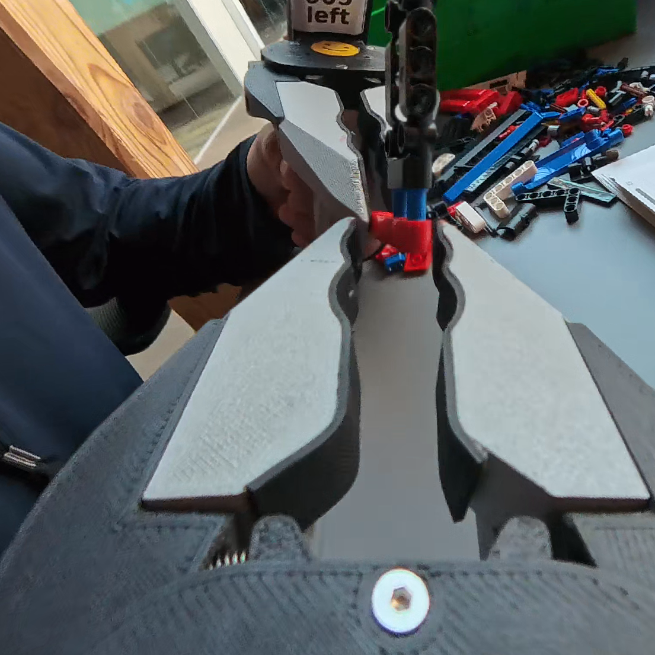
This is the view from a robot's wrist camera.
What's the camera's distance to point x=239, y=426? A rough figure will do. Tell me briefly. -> The photo places point x=239, y=426 at a depth of 8 centimeters.
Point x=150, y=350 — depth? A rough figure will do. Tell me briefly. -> The photo places point x=150, y=350 at a depth of 180 centimeters.
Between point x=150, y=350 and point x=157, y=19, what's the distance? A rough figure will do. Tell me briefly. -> The 3D distance between point x=150, y=350 and point x=157, y=19 comes to 354 centimeters.
